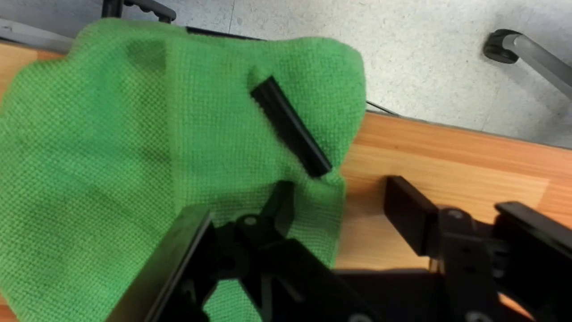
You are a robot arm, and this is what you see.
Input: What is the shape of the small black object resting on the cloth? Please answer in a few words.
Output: A short, straight bar
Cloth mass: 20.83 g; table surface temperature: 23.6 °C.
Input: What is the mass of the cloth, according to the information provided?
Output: The mass of the cloth is 20.83 g.
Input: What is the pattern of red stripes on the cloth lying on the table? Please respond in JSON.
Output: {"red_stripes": false, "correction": "The cloth has no red stripes; it is plain green."}
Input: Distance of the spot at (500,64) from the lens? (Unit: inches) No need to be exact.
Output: about 29 inches
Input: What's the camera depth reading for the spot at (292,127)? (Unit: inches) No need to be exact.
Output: about 6 inches
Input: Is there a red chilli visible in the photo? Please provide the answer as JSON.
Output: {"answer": "no"}
